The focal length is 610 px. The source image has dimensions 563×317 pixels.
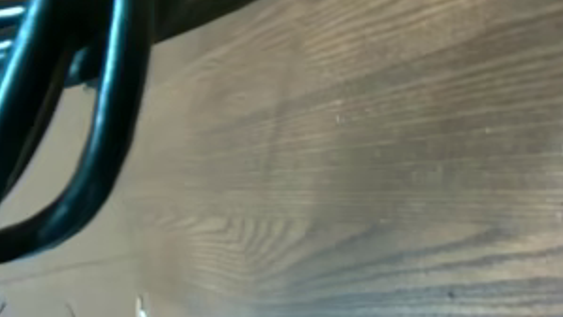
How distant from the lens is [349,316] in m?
0.435

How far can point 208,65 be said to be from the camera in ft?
1.954

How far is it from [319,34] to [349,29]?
0.037 metres

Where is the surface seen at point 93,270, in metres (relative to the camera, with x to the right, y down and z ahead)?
(-0.302, 0.177, 1.019)

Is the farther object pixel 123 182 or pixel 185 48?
pixel 123 182

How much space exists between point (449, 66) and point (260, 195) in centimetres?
26.4

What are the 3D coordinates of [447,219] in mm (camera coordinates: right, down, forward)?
(87, 32, 325)

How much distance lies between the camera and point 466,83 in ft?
0.966

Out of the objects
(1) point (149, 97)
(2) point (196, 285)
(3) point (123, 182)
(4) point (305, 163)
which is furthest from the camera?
(3) point (123, 182)

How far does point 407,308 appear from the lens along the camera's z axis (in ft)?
1.217

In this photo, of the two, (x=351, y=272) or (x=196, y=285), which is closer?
(x=351, y=272)

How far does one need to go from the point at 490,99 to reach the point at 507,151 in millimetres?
25

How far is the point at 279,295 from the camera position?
0.534 meters

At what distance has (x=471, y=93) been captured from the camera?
0.292m

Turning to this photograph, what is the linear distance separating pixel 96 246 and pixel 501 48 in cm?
87.7

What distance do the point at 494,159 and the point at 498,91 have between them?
3.3 centimetres

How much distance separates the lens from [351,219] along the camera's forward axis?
1.345ft

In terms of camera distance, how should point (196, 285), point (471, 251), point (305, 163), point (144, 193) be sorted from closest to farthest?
point (471, 251) < point (305, 163) < point (196, 285) < point (144, 193)

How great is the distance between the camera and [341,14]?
0.377 m

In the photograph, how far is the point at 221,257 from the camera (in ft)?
2.123

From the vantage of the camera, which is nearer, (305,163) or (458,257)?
(458,257)

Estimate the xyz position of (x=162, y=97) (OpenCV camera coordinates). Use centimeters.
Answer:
(-14.5, -7.6, 74.9)

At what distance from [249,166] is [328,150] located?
13.9 centimetres
